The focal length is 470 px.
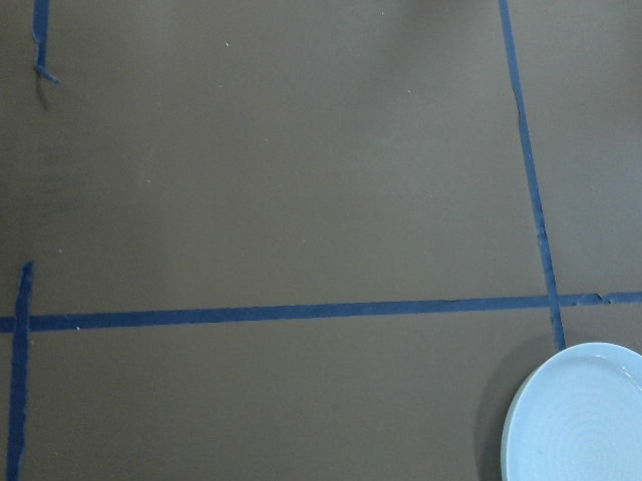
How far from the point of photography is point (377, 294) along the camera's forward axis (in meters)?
0.358

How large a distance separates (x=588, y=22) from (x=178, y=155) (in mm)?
432

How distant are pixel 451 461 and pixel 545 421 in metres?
0.084

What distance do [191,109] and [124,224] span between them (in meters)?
0.100

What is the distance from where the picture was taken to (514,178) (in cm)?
41.2

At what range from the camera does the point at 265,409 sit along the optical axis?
321 mm

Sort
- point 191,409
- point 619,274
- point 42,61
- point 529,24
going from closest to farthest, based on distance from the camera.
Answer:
point 191,409 → point 42,61 → point 619,274 → point 529,24

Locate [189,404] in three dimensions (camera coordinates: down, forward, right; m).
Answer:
(0.107, 0.310, -0.088)

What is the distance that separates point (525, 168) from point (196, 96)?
0.287 m

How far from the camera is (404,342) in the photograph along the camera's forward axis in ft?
1.167

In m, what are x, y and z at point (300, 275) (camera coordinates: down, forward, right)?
(0.024, 0.347, -0.016)

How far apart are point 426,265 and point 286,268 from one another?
0.114m

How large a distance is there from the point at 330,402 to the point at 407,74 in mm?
279

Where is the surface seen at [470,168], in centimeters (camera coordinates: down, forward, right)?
(-6.4, 40.3, 12.9)

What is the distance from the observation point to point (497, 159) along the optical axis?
0.411m

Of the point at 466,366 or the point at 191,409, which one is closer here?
the point at 191,409

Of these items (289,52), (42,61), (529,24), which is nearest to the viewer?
(42,61)

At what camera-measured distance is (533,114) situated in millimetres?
432

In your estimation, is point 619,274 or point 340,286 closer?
point 340,286

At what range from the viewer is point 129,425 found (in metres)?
0.299

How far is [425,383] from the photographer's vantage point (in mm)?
353

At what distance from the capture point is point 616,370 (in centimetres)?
39.0
